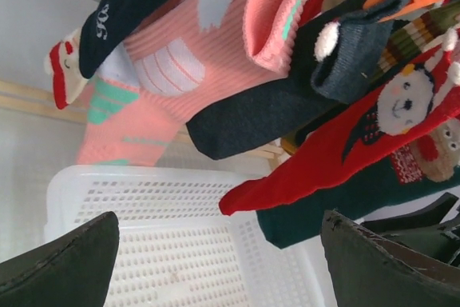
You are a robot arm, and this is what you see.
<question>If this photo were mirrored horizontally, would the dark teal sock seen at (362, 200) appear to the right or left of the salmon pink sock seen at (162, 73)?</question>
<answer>left</answer>
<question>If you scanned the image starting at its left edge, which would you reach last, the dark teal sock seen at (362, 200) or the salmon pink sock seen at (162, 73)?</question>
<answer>the dark teal sock</answer>
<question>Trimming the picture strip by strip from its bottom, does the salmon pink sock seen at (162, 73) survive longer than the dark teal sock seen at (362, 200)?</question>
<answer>yes</answer>
